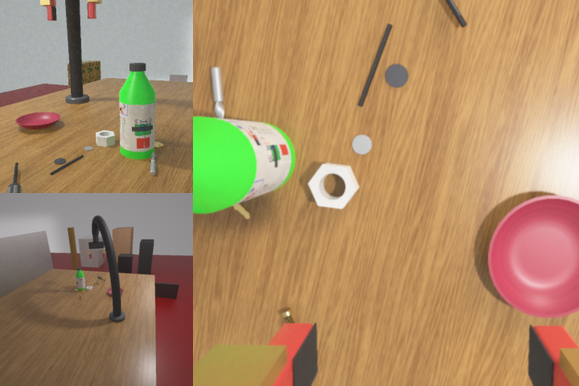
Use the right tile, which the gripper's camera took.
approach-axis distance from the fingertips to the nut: 9.7in.
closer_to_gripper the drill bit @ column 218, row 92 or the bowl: The bowl.
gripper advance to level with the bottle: 4.8in.
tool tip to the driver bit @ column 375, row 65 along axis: 10.0in.
